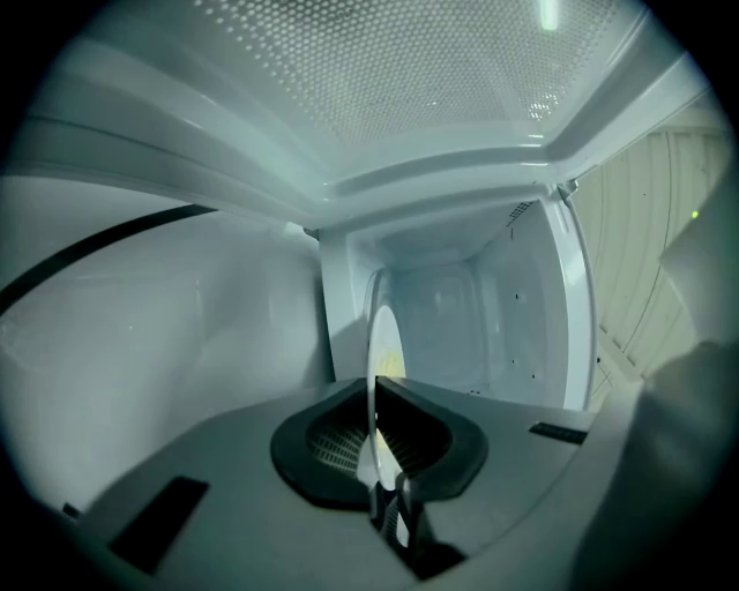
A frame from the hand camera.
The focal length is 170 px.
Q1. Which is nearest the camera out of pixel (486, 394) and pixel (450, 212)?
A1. pixel (450, 212)

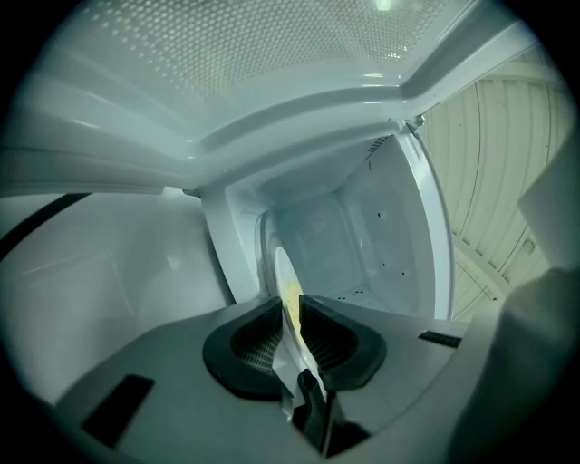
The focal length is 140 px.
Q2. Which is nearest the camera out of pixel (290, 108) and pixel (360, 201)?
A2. pixel (290, 108)

